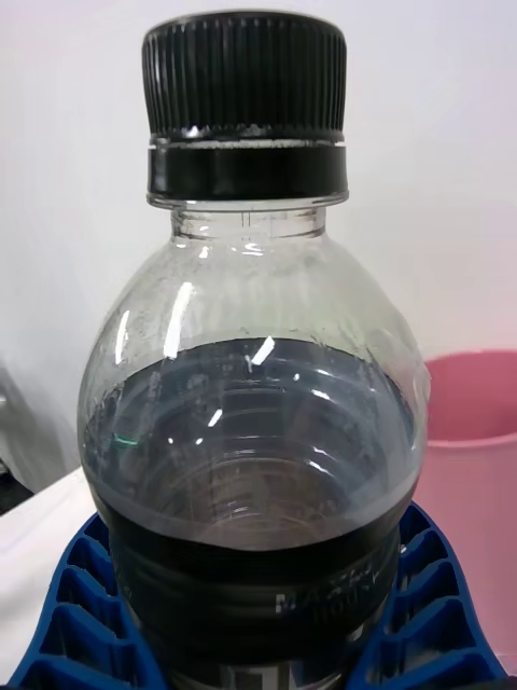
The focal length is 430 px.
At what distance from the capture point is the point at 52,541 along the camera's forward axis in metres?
0.722

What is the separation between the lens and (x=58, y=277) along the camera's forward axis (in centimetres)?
104.9

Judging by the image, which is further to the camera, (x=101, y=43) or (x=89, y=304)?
(x=89, y=304)

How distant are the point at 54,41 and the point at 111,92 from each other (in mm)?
159

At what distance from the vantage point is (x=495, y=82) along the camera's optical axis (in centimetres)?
34.6

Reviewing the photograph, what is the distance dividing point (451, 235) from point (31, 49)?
798mm

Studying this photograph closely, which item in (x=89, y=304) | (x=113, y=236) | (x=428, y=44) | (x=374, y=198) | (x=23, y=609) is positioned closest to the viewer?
(x=428, y=44)

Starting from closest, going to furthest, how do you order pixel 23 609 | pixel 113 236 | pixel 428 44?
1. pixel 428 44
2. pixel 23 609
3. pixel 113 236

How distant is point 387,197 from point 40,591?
2.295ft

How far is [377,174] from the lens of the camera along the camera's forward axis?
44.1 centimetres

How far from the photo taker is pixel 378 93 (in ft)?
1.343

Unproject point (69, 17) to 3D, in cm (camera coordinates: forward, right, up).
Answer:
(65.2, -28.7, 51.5)

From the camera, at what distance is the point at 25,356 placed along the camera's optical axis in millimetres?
1450

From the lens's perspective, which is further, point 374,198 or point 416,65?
point 374,198

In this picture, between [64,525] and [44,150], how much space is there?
736 mm

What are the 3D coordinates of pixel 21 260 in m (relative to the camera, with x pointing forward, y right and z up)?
(1.158, -0.642, 0.242)

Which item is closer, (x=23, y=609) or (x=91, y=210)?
(x=23, y=609)

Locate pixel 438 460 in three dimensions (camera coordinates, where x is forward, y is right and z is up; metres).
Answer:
(0.297, 0.130, -0.079)

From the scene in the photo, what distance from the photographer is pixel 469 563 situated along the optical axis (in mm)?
321

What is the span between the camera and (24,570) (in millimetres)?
664

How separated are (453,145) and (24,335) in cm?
137.5

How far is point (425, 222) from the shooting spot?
42.8 cm

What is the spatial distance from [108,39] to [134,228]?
28.0 cm
